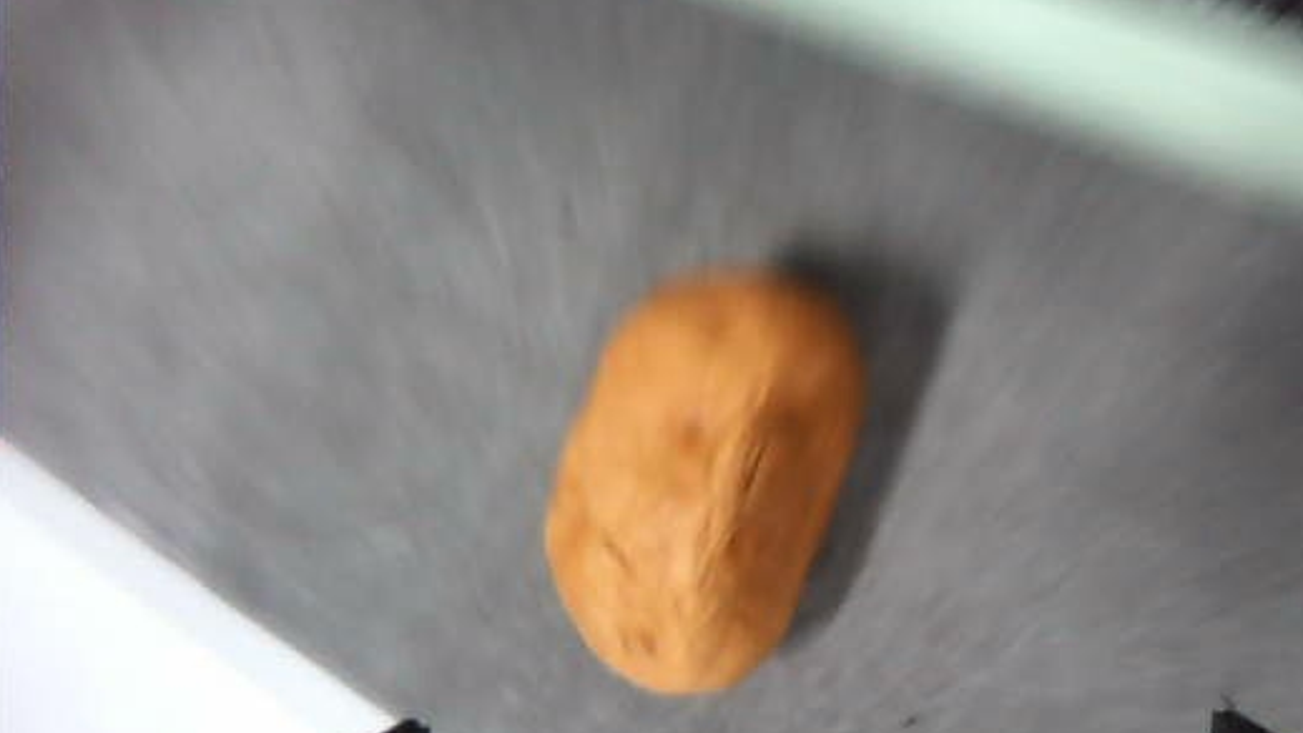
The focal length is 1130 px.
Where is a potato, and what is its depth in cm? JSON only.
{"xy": [716, 425], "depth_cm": 22.2}
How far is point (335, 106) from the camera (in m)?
0.315
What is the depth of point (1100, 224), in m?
0.242
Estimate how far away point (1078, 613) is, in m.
0.244
